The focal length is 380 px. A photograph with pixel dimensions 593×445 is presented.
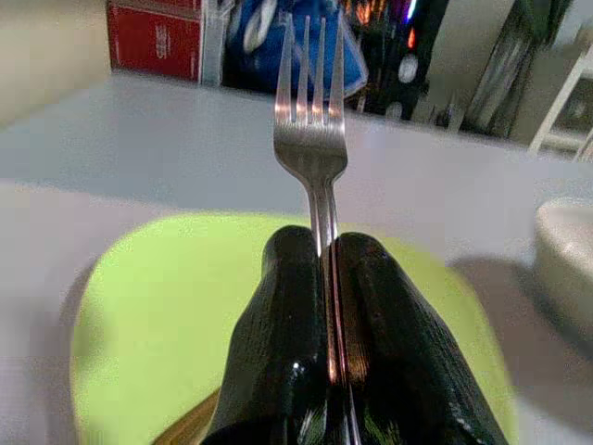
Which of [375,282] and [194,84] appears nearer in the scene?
[375,282]

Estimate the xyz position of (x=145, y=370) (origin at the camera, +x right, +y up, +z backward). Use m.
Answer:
(-0.068, -0.069, -0.169)

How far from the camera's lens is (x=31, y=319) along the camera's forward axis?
0.19 m

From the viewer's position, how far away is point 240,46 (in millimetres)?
710

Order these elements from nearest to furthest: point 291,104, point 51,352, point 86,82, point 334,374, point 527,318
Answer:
point 334,374 → point 291,104 → point 51,352 → point 527,318 → point 86,82

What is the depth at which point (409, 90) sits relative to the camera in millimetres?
992

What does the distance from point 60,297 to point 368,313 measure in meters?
0.20

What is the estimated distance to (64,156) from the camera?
13.60 inches

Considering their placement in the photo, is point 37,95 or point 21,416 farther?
point 37,95

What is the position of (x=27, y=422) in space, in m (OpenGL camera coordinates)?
(-0.105, -0.079, -0.147)

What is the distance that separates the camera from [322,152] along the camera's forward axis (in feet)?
0.41

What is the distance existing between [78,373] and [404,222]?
284 mm

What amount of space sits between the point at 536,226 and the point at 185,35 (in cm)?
63.0

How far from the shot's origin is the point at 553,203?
0.947 ft

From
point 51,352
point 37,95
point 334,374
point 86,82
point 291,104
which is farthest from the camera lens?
point 86,82

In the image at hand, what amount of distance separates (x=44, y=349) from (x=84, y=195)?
151 millimetres

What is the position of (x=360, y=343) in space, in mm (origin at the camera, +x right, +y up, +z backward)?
(11, -22, -66)

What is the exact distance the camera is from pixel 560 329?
0.845 feet

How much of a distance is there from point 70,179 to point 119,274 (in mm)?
150

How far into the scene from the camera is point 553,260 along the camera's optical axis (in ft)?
0.77

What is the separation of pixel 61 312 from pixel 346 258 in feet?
0.57

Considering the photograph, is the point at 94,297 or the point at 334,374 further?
the point at 94,297

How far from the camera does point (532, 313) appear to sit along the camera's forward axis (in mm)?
268
